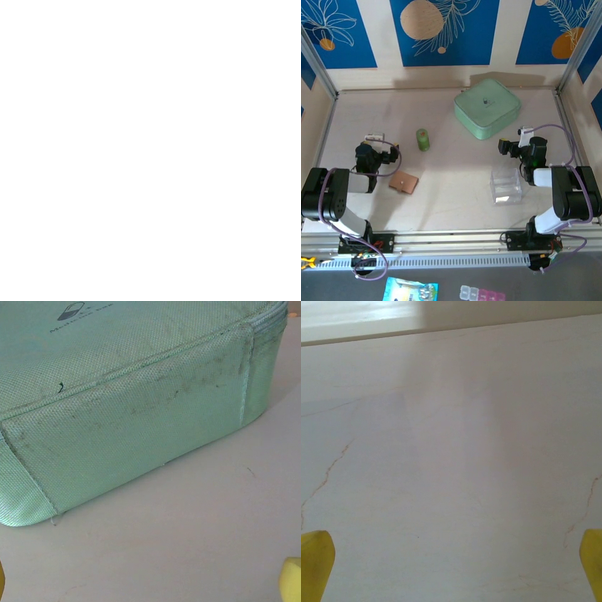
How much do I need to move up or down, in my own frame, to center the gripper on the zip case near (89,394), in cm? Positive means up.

+4.0

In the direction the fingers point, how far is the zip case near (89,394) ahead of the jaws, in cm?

9.5

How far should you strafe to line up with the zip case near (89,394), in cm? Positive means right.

-3.0

